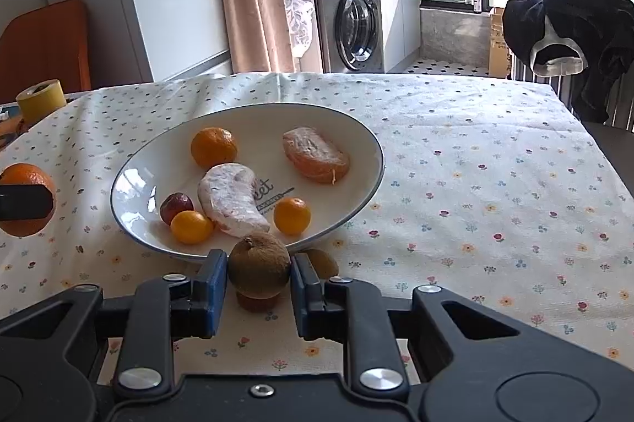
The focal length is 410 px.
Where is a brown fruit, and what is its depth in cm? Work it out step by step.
Location: (260, 259)
Endpoints: (258, 232), (258, 299)
Apparent size = 299 - 232 = 67 px
Physical size: about 2.2 cm
Distance from the camera = focal length * physical size / apparent size = 410 * 2.2 / 67 = 13.5 cm
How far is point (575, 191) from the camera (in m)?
0.266
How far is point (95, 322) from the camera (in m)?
0.080
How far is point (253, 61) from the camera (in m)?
1.376
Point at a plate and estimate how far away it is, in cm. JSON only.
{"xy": [162, 169], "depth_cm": 35.8}
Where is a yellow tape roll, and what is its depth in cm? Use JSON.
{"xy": [36, 102], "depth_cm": 58.1}
